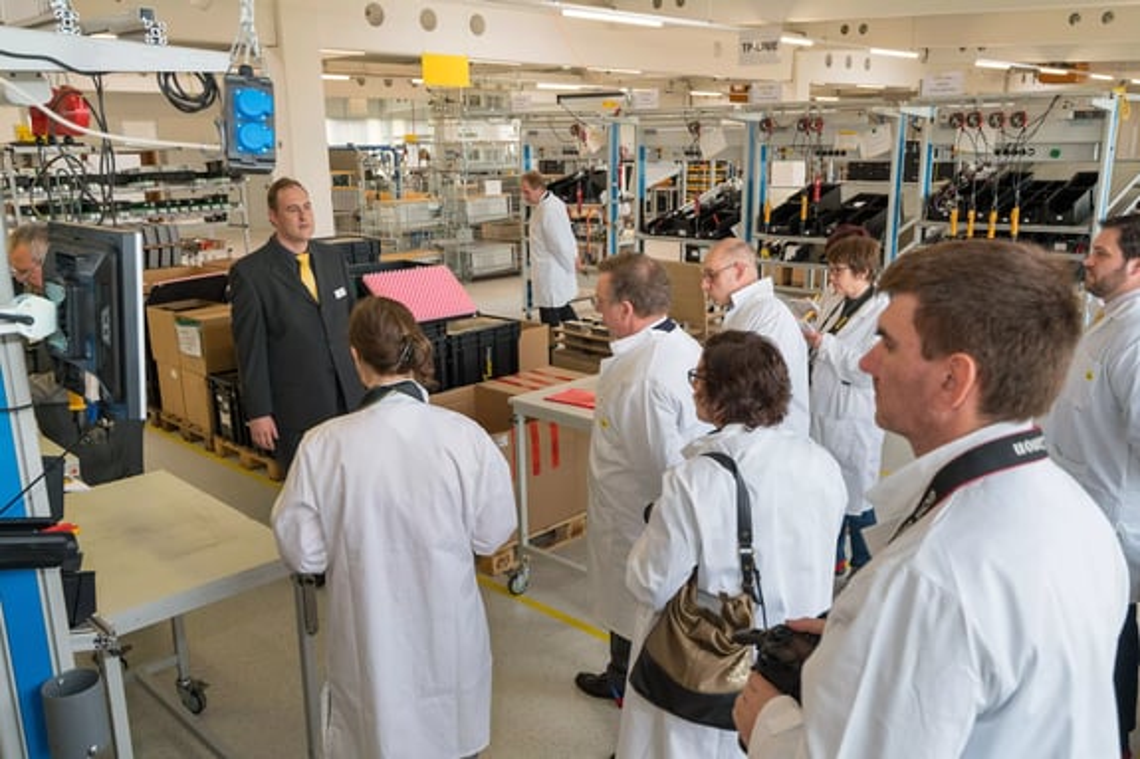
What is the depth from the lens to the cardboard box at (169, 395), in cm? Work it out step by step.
Edges: (168, 364), (174, 420)
Physical size across the view ≈ 38.7 cm
Apparent size = √((174 − 168)² + (420 − 364)²) = 56 px
Focal length ≈ 860 px
Depth = focal length × physical size ÷ apparent size = 860 × 38.7 ÷ 56 = 594.3 cm
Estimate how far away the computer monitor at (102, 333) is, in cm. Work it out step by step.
Edges: (99, 226), (104, 414)
Physical size across the view ≈ 37.6 cm
Apparent size = √((104 − 99)² + (414 − 226)²) = 188 px
Depth = focal length × physical size ÷ apparent size = 860 × 37.6 ÷ 188 = 172.0 cm
